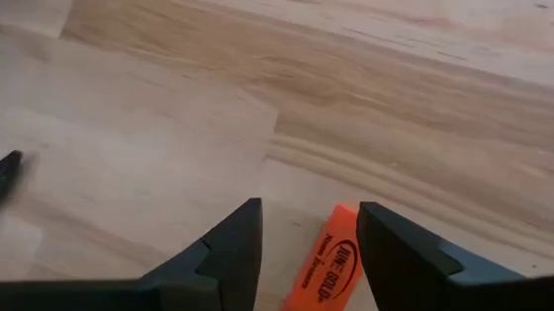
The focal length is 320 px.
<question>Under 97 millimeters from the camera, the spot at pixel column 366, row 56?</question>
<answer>No</answer>
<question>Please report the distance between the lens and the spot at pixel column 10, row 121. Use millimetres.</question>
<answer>158</answer>
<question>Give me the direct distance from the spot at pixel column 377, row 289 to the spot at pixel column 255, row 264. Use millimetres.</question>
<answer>34</answer>
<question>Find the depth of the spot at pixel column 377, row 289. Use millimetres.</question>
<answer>87</answer>
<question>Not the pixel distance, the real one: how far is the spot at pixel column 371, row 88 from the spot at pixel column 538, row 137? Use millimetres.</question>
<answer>64</answer>
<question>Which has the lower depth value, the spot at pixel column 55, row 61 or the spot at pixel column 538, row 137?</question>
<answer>spot at pixel column 538, row 137</answer>
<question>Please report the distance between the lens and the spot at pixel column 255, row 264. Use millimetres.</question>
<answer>91</answer>
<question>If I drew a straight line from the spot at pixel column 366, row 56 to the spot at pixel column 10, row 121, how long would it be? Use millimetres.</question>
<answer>171</answer>
